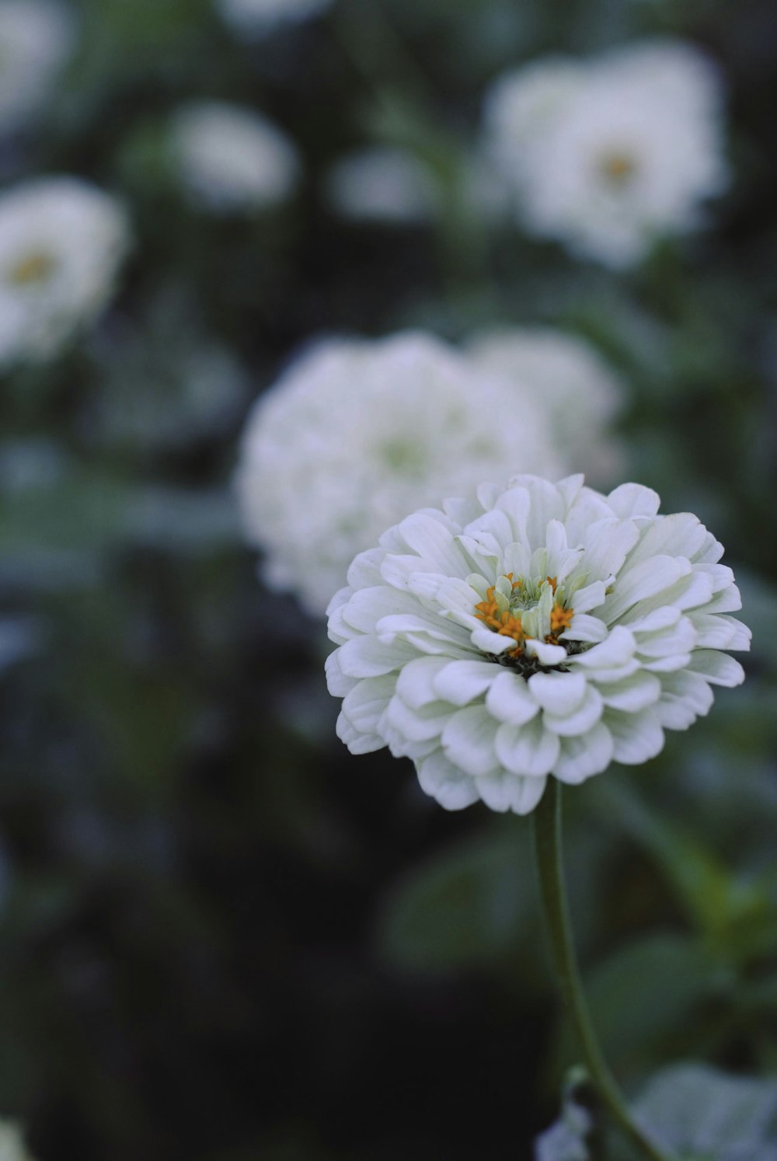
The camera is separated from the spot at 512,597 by 13 inches.
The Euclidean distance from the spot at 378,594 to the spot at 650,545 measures 2 inches.
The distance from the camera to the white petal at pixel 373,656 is 12 inches.
